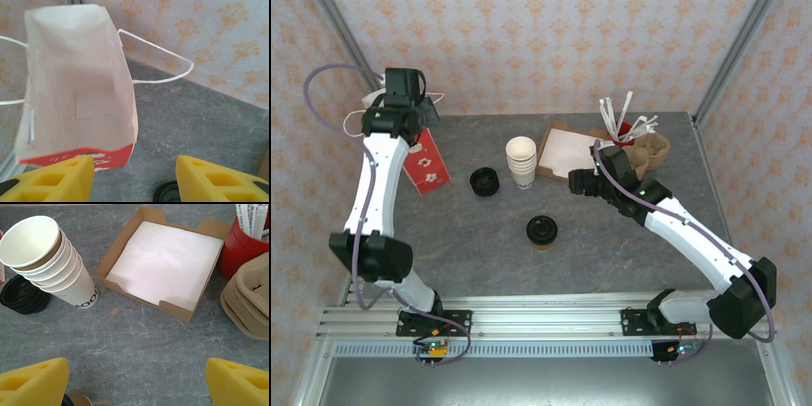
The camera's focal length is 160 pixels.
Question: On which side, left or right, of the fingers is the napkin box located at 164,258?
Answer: right

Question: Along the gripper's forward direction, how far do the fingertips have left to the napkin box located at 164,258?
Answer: 0.302 metres

